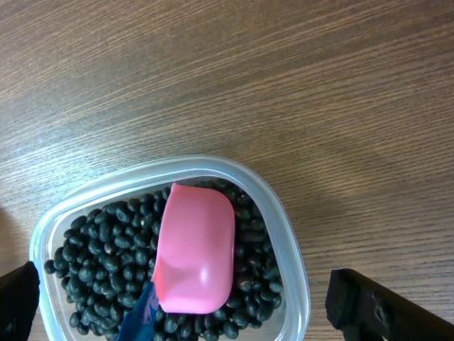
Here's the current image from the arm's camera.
Physically, the pink scoop is about 0.066 m in length.
The breadth of the pink scoop is about 0.041 m.
The segment joining the pink scoop at pixel (194, 261) and the bowl at pixel (146, 178) has a length of 0.052 m.
